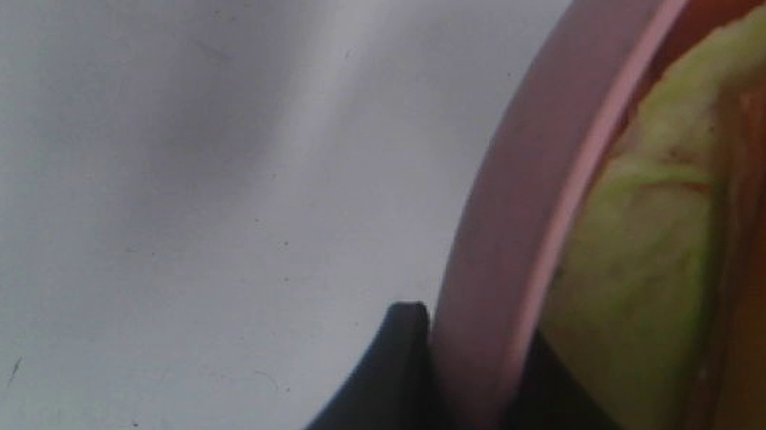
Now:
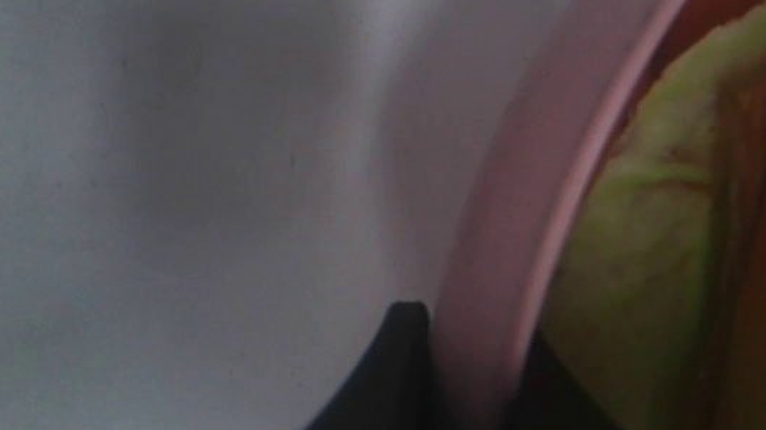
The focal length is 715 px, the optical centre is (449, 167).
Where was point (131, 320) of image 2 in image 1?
[229, 119]
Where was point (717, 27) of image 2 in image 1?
moved
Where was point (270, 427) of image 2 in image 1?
[289, 232]
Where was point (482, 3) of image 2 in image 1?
[488, 4]
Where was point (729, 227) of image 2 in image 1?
moved
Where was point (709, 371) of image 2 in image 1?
moved
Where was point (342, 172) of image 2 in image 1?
[376, 78]
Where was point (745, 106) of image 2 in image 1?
moved
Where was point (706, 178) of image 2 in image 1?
moved
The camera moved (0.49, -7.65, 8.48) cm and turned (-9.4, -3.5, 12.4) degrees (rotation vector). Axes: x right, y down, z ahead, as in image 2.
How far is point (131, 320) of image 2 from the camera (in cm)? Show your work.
Same point in image 1: (229, 119)
Lens distortion: small
With the camera's turn undone = (229, 119) rotated by (9.4, 3.5, -12.4) degrees = (254, 46)
Shift in y = 46 − 320 = -274 px
Pixels from centre = 46 − 167 = -121 px
Depth = (focal length × move down − pixels from centre × move ahead) / shift = (715 × (-7.65) − (-121) × 8.48) / (-274) = (-5469.75 − (-1026.08)) / (-274) = -4443.67 / (-274) = 16.2 cm
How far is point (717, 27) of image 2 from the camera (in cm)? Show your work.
Same point in image 1: it moved, so can't triangulate
Depth by eye ≈ 10.7 cm
